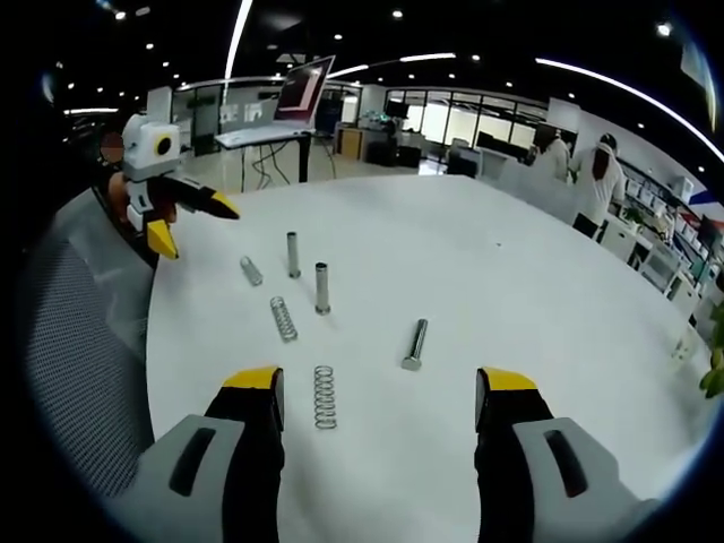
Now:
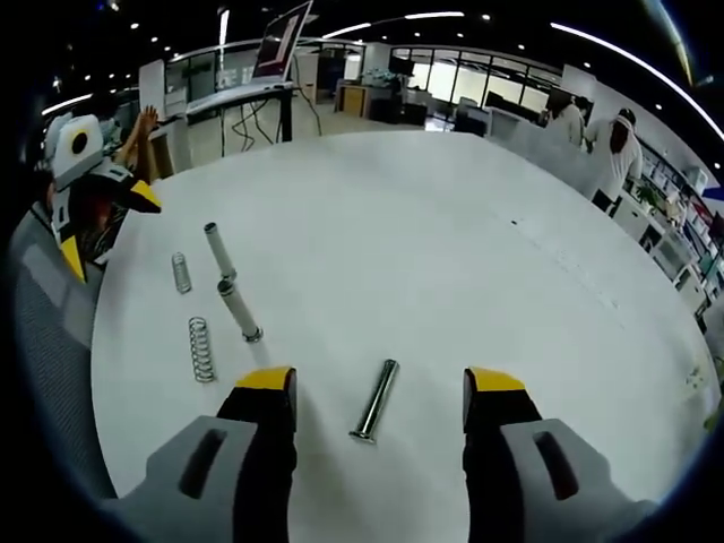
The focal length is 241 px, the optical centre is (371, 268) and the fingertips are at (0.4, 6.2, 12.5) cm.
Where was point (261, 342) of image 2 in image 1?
[329, 315]
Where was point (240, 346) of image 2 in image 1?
[314, 317]
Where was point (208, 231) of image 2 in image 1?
[291, 237]
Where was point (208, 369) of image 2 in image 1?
[291, 331]
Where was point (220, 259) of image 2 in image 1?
[292, 259]
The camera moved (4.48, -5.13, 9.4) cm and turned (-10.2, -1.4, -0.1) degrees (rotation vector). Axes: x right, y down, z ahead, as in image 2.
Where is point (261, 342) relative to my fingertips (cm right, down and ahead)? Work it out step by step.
Match in image 1: (329, 315)
Lens distortion: too large to triangulate
Depth ~ 16.0 cm
Right of the camera ~ -8.2 cm
Down from the camera ~ 5.5 cm
Offset = (right, down, depth) - fingertips = (-8.2, 5.5, 16.0) - (0.4, 6.2, 12.5) = (-8.6, -0.7, 3.5) cm
Between the fingers? no
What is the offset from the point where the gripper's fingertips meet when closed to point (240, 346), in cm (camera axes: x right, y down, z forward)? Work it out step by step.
Match in image 1: (314, 317)
Lens distortion: too large to triangulate
Depth ~ 15.4 cm
Right of the camera ~ -9.8 cm
Down from the camera ~ 5.9 cm
Offset = (right, down, depth) - fingertips = (-9.8, 5.9, 15.4) - (0.4, 6.2, 12.5) = (-10.2, -0.3, 2.9) cm
Between the fingers? no
